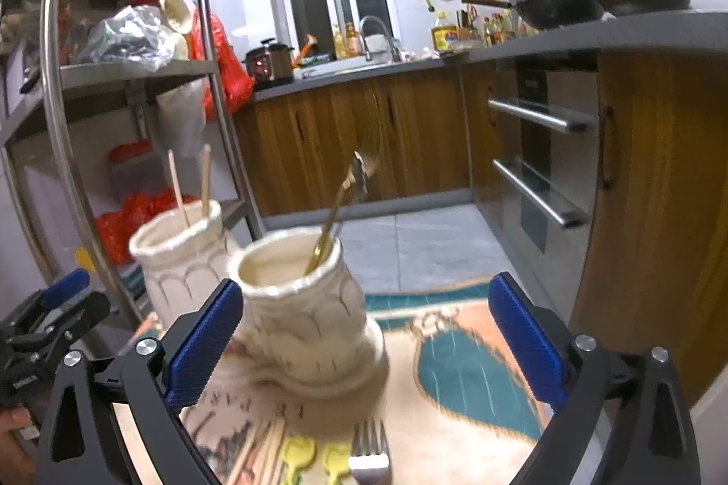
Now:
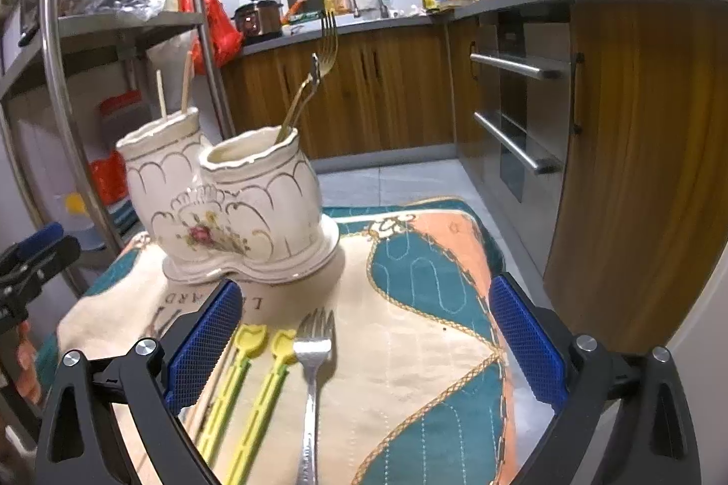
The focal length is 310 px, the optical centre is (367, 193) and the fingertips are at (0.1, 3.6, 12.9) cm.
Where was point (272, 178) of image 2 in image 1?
[318, 302]
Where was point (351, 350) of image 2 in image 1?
[405, 461]
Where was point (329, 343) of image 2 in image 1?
[385, 459]
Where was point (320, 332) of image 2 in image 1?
[374, 447]
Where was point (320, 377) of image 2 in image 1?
out of view
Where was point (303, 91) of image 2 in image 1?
[345, 194]
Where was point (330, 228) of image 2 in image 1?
[374, 334]
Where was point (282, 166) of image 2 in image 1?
[328, 287]
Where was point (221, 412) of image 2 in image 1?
out of view
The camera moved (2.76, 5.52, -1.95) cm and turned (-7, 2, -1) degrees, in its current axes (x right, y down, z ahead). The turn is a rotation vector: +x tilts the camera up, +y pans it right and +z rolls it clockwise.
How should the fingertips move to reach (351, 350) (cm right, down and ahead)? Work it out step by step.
In image 1: (405, 461)
Lens distortion: too large to triangulate
Depth ≈ 18.6 cm
Right of the camera ≈ -1.0 cm
Down from the camera ≈ 10.3 cm
From the fingertips = (right, down, depth) - fingertips = (-1.0, 10.3, 18.6) - (0.1, 3.6, 12.9) = (-1.1, 6.7, 5.7) cm
Between the fingers? no
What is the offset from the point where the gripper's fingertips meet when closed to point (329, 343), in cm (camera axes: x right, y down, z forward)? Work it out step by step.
In image 1: (385, 459)
Lens distortion: too large to triangulate
Depth ≈ 17.9 cm
Right of the camera ≈ -2.4 cm
Down from the camera ≈ 9.5 cm
From the fingertips = (right, down, depth) - fingertips = (-2.4, 9.5, 17.9) - (0.1, 3.6, 12.9) = (-2.5, 5.9, 5.0) cm
Between the fingers? no
